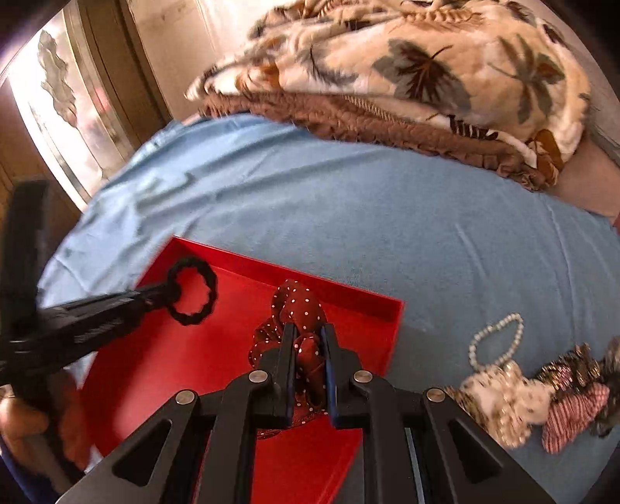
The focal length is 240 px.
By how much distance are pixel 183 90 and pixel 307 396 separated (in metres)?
1.17

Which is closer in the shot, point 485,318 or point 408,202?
point 485,318

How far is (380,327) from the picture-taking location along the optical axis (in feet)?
0.57

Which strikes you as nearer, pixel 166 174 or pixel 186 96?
pixel 166 174

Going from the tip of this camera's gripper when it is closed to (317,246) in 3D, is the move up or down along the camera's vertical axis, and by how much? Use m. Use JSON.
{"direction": "up", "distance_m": 0.057}

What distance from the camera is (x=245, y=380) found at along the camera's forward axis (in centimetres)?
7.2

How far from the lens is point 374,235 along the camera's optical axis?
0.761 feet

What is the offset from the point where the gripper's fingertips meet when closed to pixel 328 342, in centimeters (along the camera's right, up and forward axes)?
(0.8, 0.5, -3.2)

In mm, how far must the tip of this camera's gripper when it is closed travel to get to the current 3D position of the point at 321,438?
83

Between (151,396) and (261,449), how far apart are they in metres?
0.11

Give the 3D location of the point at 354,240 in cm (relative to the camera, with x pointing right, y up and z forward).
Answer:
(4.8, 2.6, 23.2)

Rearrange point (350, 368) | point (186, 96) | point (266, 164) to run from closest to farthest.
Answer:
1. point (350, 368)
2. point (266, 164)
3. point (186, 96)

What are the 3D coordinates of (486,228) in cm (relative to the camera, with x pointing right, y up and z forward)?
(20.9, 4.6, 21.5)

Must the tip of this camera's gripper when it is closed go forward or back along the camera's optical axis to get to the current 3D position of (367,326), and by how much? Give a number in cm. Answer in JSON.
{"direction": "forward", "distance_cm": 4.8}

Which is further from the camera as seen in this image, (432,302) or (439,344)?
(432,302)

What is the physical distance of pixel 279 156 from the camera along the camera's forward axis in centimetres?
34.7

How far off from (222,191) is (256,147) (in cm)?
12.2

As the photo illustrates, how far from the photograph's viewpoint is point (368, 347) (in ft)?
0.55

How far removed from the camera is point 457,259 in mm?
201

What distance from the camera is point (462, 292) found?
0.595ft

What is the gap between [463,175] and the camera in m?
0.28

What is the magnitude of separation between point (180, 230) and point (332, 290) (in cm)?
21.7

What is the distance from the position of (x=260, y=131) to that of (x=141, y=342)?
0.39 meters

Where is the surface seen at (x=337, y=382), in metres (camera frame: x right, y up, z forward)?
(0.010, -0.039, 0.073)

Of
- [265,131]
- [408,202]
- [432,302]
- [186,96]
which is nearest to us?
[432,302]

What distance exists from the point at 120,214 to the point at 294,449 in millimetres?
423

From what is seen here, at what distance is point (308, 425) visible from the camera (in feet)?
0.46
